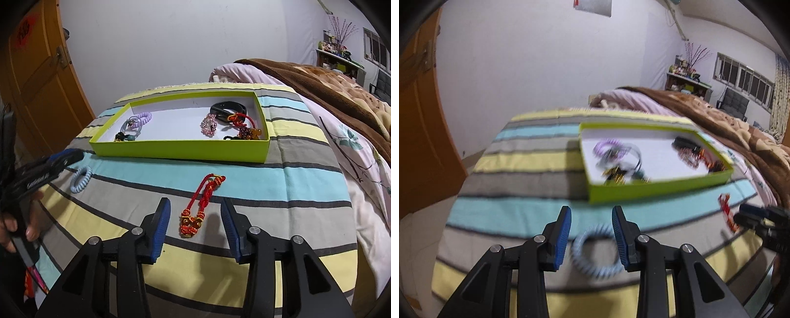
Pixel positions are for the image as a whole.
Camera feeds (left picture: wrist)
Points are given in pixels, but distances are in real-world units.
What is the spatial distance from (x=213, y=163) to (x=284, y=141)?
10.8 centimetres

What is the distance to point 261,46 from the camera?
1060mm

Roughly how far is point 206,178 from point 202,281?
106 millimetres

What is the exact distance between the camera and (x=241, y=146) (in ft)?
0.514

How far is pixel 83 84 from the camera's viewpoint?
0.946m

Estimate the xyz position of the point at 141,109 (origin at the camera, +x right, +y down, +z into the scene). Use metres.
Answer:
(-0.126, -0.127, 0.322)

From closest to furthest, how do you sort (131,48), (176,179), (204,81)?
1. (176,179)
2. (131,48)
3. (204,81)

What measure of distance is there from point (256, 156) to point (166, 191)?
111mm

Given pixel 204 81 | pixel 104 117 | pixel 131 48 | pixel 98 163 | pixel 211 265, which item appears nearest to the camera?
pixel 211 265

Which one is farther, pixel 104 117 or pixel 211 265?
pixel 104 117

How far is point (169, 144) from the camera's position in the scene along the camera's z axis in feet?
0.581

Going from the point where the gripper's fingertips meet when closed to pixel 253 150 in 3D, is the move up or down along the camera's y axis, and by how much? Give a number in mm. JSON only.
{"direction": "up", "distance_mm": 51}

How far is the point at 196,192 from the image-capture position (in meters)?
0.156

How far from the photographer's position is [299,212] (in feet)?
0.380

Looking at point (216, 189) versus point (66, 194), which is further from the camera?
point (66, 194)

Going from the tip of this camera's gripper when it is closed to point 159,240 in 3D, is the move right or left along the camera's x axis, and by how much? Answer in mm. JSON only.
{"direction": "left", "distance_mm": 22}

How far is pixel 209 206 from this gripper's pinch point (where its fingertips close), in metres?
0.021

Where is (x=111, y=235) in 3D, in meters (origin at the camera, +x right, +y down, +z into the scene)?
(-0.092, 0.079, 0.134)

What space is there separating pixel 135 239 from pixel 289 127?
0.804 ft

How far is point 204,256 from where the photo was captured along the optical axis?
0.111 m

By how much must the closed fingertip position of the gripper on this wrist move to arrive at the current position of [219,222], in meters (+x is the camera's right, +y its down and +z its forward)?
(0.022, 0.018, 0.002)

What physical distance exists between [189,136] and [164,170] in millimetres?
68

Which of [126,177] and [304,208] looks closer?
[304,208]

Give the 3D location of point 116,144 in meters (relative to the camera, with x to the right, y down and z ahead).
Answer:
(-0.116, -0.029, 0.201)

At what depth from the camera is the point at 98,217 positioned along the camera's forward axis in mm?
152

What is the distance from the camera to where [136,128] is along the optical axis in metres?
0.275

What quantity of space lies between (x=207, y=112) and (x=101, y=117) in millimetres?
341
